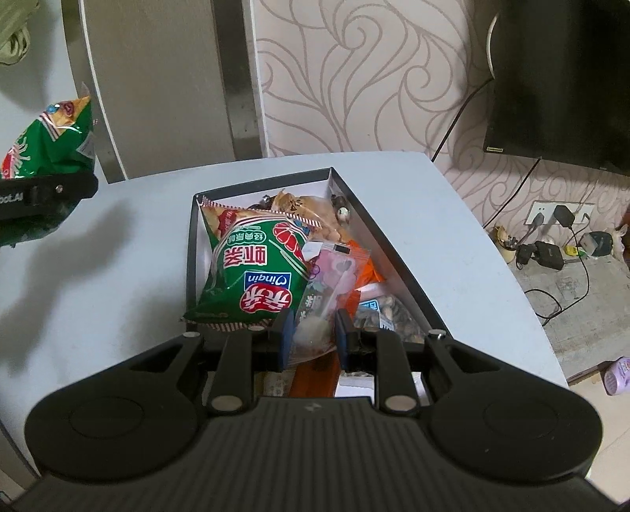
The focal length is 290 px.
Does the spot at pixel 125,259 or the spot at pixel 363,181 sit farther from the camera?
(A) the spot at pixel 125,259
(B) the spot at pixel 363,181
Answer: B
What distance separates the spot at pixel 501,69 from the camera?
(A) 15 inches
(B) 29 inches
Answer: A
So how far away from us is the spot at pixel 101,153 in this picture?
(A) 169 inches
(B) 41 inches
(C) 83 inches
(D) 20 inches
Answer: D
i need the depth for the spot at pixel 467,218
(A) 48 inches
(B) 92 inches
(C) 25 inches
(D) 13 inches
Answer: D
How far apart are the spot at pixel 101,153 and the spot at pixel 467,218 in real space, point to point?
(A) 93 inches
(B) 51 inches
(C) 28 inches
(D) 15 inches
Answer: C
Could you check if the spot at pixel 386,26 is closer to the camera than 30 inches?
(A) Yes
(B) No
Answer: A
The spot at pixel 363,181 to the spot at pixel 501,69, how far?
(A) 21 inches
(B) 30 inches
(C) 14 inches
Answer: C
